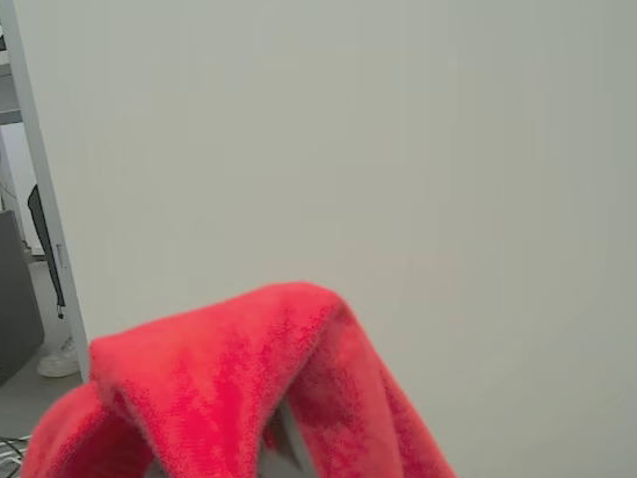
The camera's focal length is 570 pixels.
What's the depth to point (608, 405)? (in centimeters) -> It's roughly 64.0 centimeters from the lens.
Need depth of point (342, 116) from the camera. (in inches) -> It's 24.4 inches away.
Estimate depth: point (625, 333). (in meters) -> The camera is 0.617 meters from point (625, 333).
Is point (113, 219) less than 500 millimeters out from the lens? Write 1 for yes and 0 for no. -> 0
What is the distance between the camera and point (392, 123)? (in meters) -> Estimated at 0.610 meters.
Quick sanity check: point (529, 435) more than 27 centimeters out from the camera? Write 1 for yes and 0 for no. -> 1
